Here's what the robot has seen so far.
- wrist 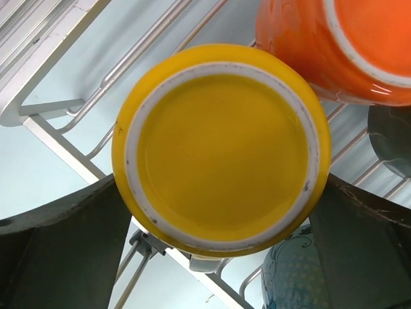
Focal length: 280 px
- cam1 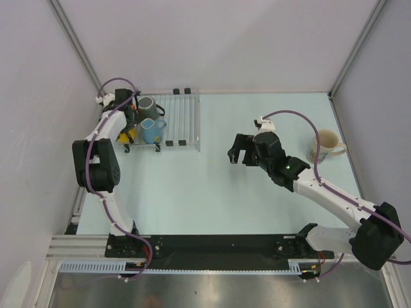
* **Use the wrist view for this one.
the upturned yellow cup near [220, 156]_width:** 79mm
